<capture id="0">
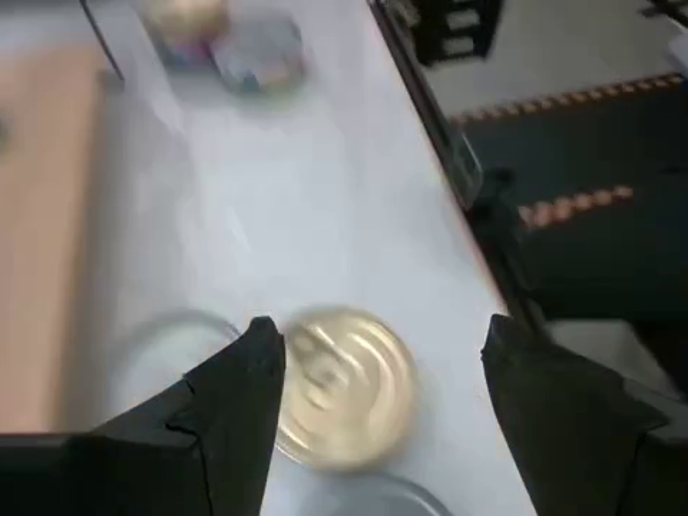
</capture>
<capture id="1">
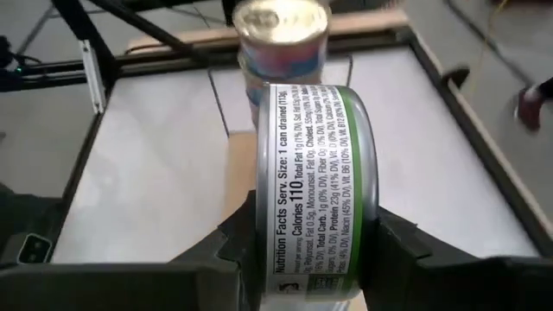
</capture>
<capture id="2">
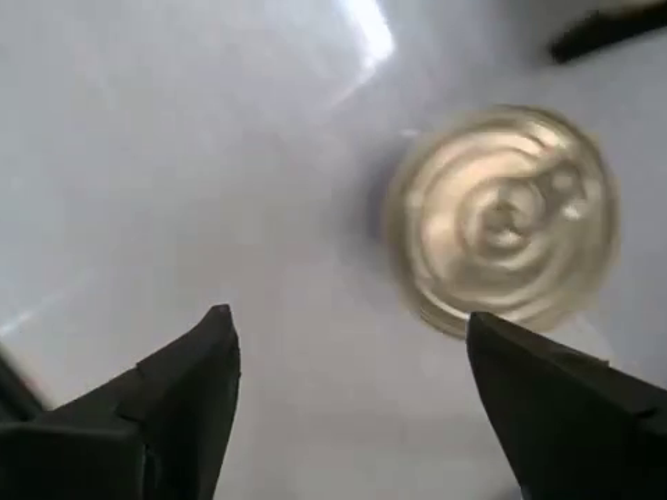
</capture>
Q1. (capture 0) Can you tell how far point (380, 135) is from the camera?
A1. 43.0 cm.

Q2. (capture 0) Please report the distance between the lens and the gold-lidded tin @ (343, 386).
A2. 24.6 cm.

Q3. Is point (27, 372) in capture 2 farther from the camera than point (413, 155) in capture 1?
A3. No.

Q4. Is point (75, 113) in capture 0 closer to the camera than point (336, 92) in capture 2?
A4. No.

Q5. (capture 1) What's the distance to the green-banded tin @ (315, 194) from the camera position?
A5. 7.6 cm.

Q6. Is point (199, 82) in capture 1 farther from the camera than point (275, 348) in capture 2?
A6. Yes.

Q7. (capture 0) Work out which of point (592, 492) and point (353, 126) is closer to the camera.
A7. Point (592, 492).

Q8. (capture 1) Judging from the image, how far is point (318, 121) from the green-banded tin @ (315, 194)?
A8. 2.3 cm.

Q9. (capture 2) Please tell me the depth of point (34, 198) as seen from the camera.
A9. 17.2 cm.

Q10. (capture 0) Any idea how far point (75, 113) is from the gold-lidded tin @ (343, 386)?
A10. 32.3 cm.

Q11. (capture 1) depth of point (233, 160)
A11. 46.7 cm.

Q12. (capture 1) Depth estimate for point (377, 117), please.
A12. 56.1 cm.

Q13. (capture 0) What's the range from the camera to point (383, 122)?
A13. 44.1 cm.

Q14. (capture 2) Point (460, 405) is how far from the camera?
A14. 21.5 cm.

